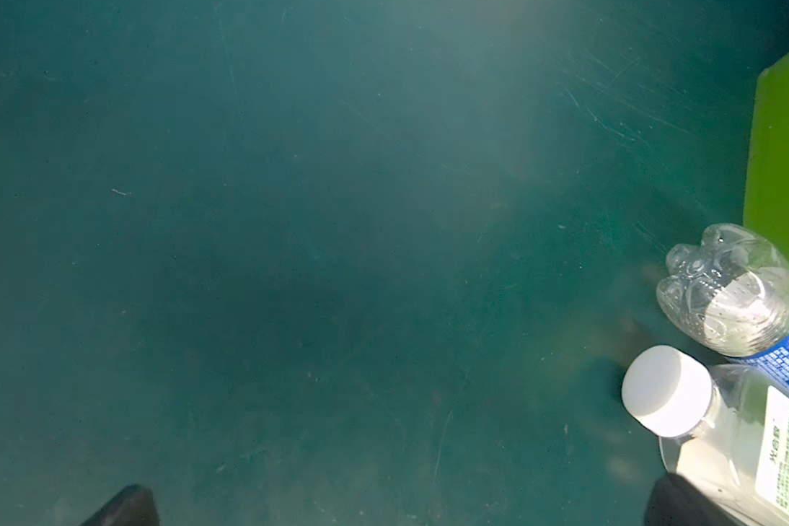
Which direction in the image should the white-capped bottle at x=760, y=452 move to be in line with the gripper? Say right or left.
left
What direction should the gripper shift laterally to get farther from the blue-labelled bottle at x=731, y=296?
left
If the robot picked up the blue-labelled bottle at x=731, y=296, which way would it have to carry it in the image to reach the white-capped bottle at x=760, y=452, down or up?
down
